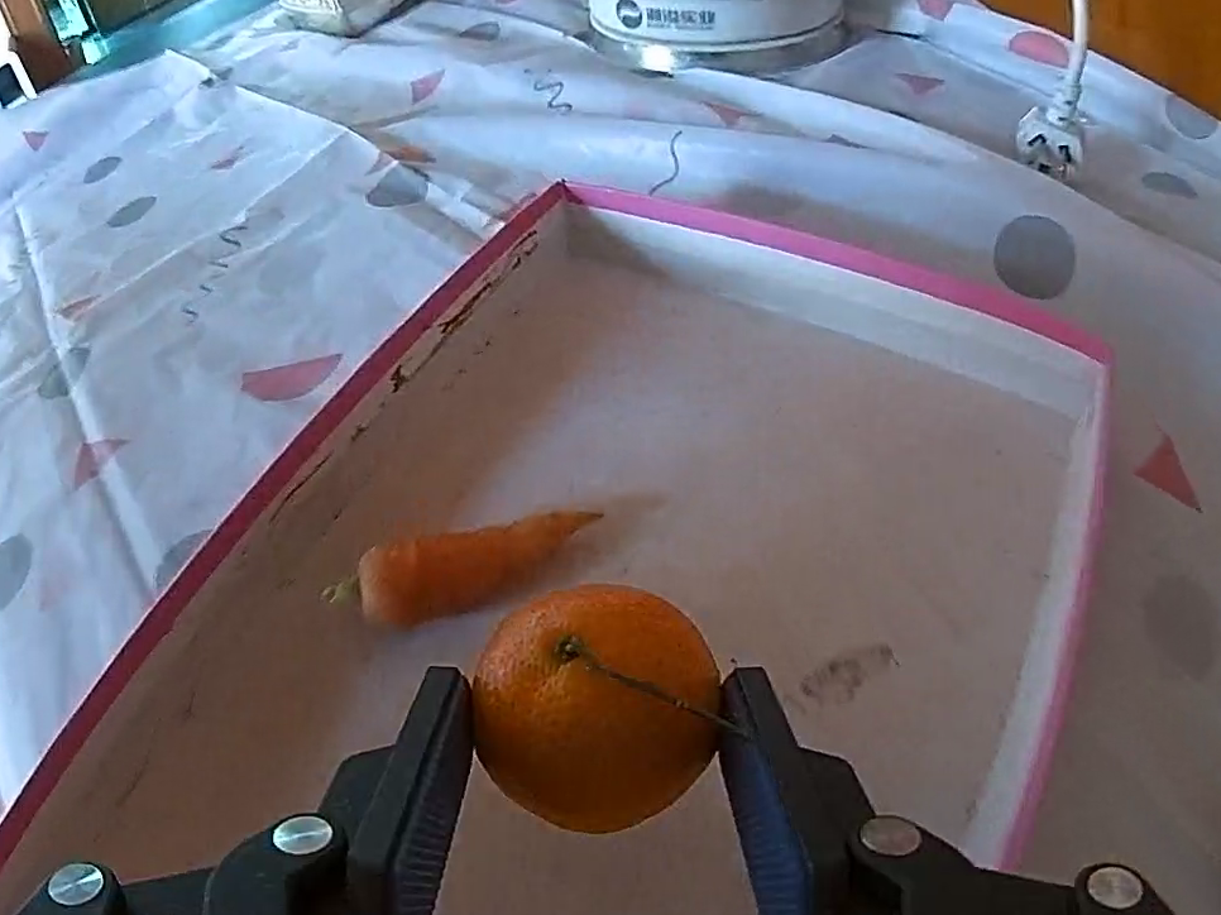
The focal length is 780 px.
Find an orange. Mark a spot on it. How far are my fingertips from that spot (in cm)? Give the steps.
Where the fingertips would meet: at (598, 693), depth ≈ 12.9 cm
Orange: at (592, 753), depth ≈ 10.5 cm
Ahead = object depth - fingertip depth = 10.5 - 12.9 = -2.4 cm
Right of the fingertips ≈ -0.1 cm
Down from the fingertips ≈ 0.2 cm
Distance = √(ahead² + right² + down²) = √((-2.4)² + (-0.1)² + 0.2²) = 2.4 cm
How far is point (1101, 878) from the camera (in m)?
0.064
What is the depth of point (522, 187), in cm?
30.8
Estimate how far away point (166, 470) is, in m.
0.235
